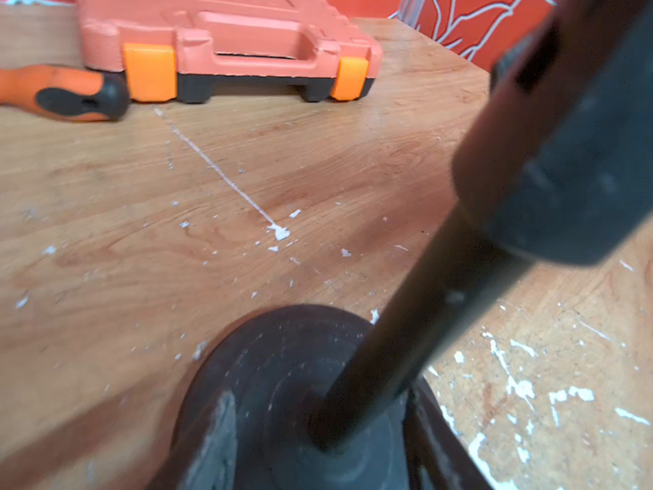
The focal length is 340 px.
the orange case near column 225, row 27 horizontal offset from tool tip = Left 80 mm
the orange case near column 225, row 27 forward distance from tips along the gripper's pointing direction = 268 mm
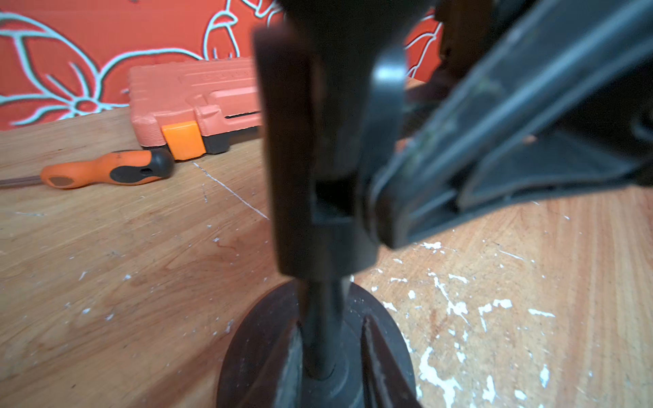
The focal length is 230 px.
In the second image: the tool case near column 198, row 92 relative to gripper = Left 170 mm, then up 68 mm, then forward 256 mm
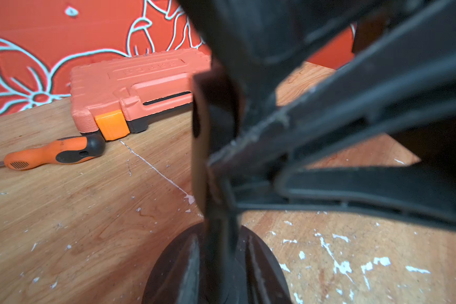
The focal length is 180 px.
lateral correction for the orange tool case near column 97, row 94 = Left
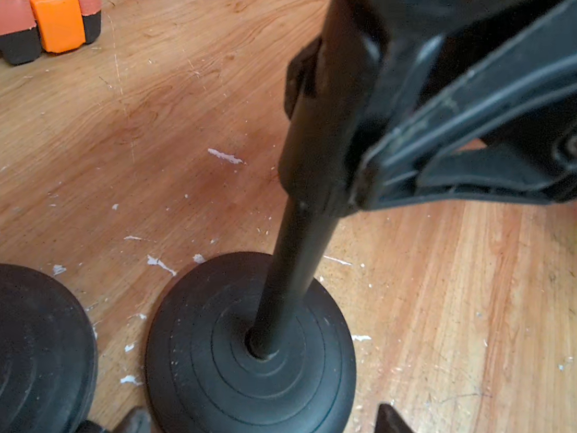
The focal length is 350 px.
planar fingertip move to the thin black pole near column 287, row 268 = Right 9 mm, then up 23 mm
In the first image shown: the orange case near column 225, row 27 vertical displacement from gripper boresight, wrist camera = Up 88 mm
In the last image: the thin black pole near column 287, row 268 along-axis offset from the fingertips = 36 mm
